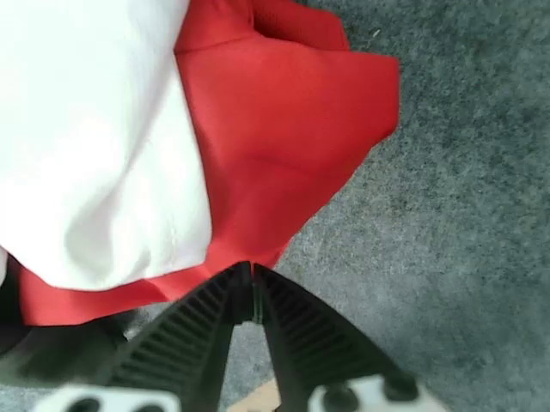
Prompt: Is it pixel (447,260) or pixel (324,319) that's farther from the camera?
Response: Pixel (447,260).

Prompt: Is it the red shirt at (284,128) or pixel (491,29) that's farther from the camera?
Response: Pixel (491,29).

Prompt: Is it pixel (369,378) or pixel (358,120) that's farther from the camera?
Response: Pixel (358,120).

